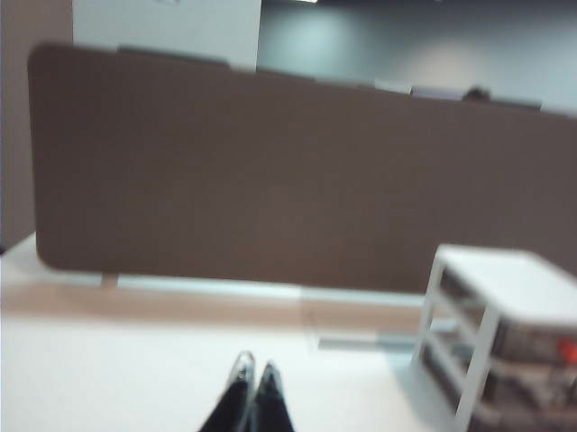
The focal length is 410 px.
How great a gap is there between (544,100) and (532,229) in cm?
293.3

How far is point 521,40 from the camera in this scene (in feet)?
9.651

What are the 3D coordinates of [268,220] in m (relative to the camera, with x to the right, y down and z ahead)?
(-0.042, 0.006, 0.608)

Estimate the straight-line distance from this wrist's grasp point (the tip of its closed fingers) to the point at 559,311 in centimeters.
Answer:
38.7

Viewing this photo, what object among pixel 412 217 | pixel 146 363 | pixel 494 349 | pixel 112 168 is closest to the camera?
pixel 494 349

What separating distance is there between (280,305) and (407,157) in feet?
0.990

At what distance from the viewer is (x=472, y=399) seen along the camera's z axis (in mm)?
402

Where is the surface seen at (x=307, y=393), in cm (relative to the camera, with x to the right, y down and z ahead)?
(1.3, 20.1, 46.7)

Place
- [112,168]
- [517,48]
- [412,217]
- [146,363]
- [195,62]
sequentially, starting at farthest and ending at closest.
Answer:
[517,48], [412,217], [112,168], [195,62], [146,363]

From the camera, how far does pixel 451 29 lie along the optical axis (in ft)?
9.697

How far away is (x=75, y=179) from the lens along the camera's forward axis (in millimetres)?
561

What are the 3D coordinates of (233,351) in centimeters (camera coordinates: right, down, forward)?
(-8.0, 17.3, 52.6)

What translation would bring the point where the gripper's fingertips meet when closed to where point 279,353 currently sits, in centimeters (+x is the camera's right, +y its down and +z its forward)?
(-1.3, 14.0, 43.9)

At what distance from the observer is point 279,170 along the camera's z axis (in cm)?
58.1

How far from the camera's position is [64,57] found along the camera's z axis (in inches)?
19.85

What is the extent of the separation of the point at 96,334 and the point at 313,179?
353 mm

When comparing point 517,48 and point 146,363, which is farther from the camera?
point 517,48

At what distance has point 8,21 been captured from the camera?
1.243 m

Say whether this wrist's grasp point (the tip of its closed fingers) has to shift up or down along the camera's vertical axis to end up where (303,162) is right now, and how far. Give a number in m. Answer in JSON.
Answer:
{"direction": "up", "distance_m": 0.116}

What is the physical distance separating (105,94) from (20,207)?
0.491m

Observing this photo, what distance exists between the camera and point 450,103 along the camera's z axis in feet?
1.865

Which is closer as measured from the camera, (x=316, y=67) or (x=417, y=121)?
(x=417, y=121)

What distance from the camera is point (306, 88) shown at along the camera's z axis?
543 millimetres

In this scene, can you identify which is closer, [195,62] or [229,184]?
[195,62]

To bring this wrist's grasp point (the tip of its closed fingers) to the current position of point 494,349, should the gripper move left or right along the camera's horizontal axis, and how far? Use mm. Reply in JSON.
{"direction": "right", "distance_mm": 193}

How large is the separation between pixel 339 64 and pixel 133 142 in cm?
277.6

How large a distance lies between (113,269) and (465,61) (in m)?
3.079
